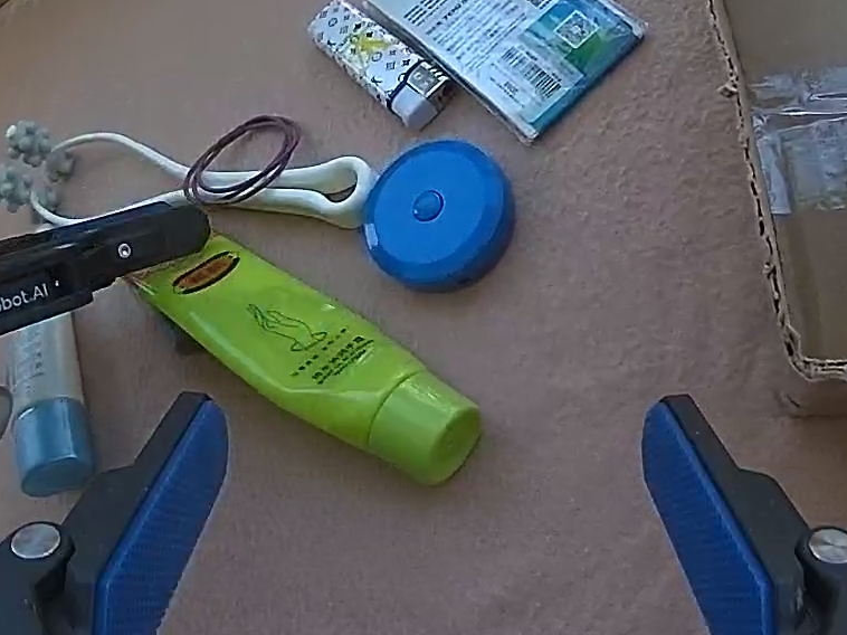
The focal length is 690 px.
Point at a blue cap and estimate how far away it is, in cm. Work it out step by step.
Pixel: (443, 205)
Edges: (438, 141), (438, 290)
Apparent size = 290 - 141 = 149 px
Actual size ≈ 4.9 cm
Depth = focal length * actual size / apparent size = 690 * 4.9 / 149 = 22.7 cm
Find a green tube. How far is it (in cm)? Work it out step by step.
Pixel: (313, 356)
Edges: (277, 404), (338, 304)
Apparent size = sqrt((338 - 277)^2 + (404 - 304)^2) = 117 px
Actual size ≈ 3.6 cm
Depth = focal length * actual size / apparent size = 690 * 3.6 / 117 = 21.2 cm
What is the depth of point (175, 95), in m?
0.330
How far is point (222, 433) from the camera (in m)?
0.112
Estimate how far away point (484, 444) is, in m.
0.191
